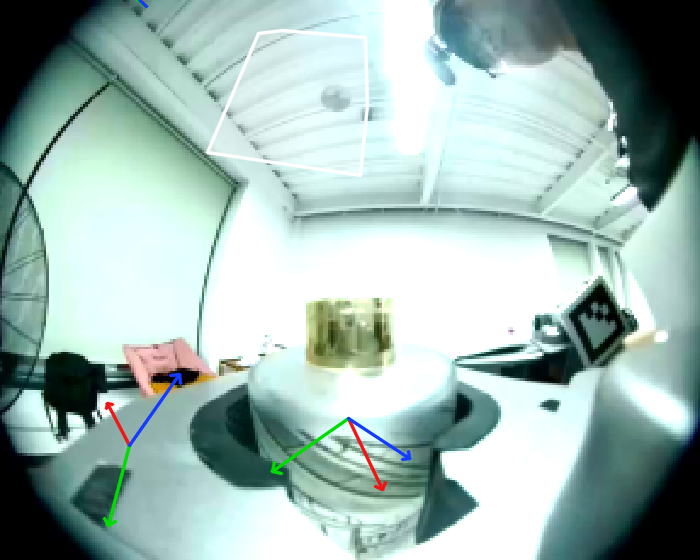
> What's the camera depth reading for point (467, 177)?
174 centimetres.
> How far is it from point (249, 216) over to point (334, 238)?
122 centimetres.
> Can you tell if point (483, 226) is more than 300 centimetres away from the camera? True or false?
False.
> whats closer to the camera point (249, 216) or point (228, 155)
Point (228, 155).
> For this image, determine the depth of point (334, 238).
248 centimetres.
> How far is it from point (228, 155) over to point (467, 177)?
291 centimetres.
